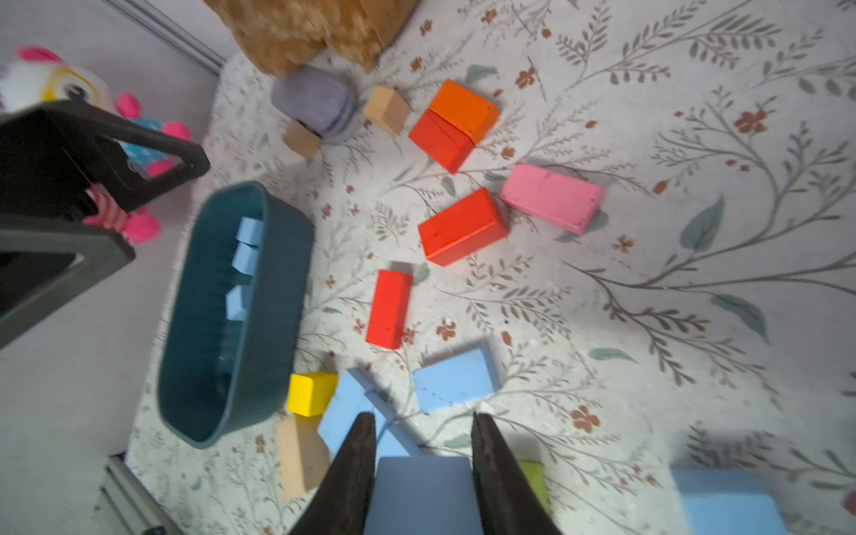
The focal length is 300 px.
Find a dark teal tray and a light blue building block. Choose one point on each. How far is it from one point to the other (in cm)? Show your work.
Dark teal tray: pixel (203, 380), depth ≈ 36.9 cm
Light blue building block: pixel (239, 294), depth ≈ 34.8 cm
Difference in the image plane ≈ 11.6 cm
Depth difference = 36.9 - 34.8 = 2.1 cm
Total distance = sqrt(difference in the image plane^2 + depth difference^2) = sqrt(11.6^2 + 2.1^2) = 11.8 cm
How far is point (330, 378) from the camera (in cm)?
27.9
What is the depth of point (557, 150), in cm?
22.0
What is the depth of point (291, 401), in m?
0.27
